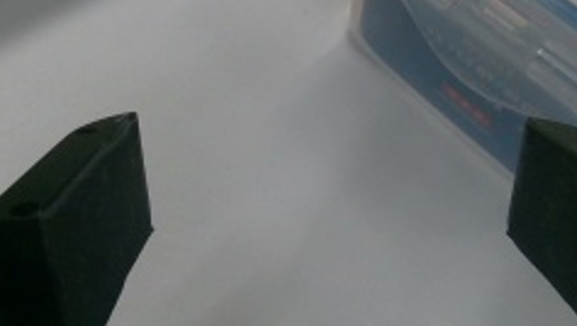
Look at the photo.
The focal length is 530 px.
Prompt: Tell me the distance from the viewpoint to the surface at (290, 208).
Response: ~165 mm.

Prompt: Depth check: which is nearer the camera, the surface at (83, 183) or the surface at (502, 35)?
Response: The surface at (83, 183).

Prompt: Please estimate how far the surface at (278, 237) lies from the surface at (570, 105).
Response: ~86 mm.

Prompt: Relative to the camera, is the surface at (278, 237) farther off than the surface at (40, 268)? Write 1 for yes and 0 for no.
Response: 1

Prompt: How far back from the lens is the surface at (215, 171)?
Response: ~170 mm.

